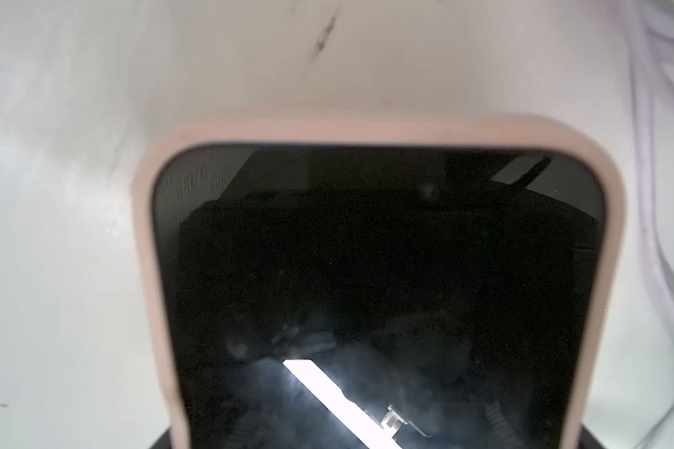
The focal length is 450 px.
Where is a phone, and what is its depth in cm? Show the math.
Position in the image: (379, 262)
Edges: (156, 356), (594, 356)
Size in pixels = 594 - 156 = 438 px
Physical size ~ 7.2 cm
Depth = focal length * physical size / size in pixels = 450 * 7.2 / 438 = 7.4 cm
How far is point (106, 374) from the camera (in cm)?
13.0
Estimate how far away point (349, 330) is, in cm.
7.3
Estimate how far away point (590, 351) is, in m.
0.07
